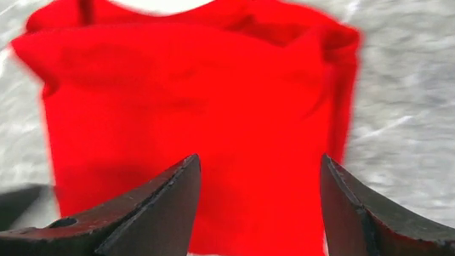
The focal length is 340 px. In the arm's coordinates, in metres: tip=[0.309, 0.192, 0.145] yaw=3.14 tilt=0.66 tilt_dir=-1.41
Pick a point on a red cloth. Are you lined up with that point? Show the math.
Red cloth: pixel (240, 81)
Going straight down, the gripper lands at: (283, 114)
Offset right in the picture ≈ -0.032 m
Offset up in the picture ≈ 0.025 m
Picture right, in the arm's axes = (cos(yaw), sin(yaw)) = (cos(3.14), sin(3.14)) = (-1.000, 0.002)
Picture up, in the arm's axes = (-sin(yaw), cos(yaw)) = (-0.002, -1.000)
Move = offset right · picture right + offset up · picture up = -0.032 · (-1.000, 0.002) + 0.025 · (-0.002, -1.000) = (0.032, -0.025) m
Goal = tip + move = (0.309, 0.192) + (0.032, -0.025) = (0.341, 0.167) m
Length of the move = √(0.032² + (-0.025)²) = 0.041 m
Lined up (within 0.02 m)? 0.041 ≥ 0.02, so no
